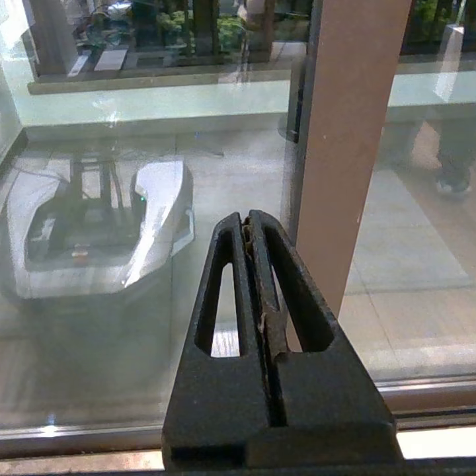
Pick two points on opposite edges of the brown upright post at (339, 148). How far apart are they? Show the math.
Real size: about 10.0 cm
Edge pixels: (298, 140), (376, 157)
Size in the image = sqrt((376 - 298)^2 + (157 - 140)^2) = 80 px
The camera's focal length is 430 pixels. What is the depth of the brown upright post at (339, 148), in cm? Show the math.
Distance from the camera = focal length * real size / size in the image = 430 * 10.0 / 80 = 53.8 cm
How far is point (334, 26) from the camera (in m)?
0.427
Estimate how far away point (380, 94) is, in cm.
47.8
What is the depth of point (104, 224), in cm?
69.0
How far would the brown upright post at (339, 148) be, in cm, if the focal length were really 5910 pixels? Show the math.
Distance from the camera = focal length * real size / size in the image = 5910 * 10.0 / 80 = 738.8 cm
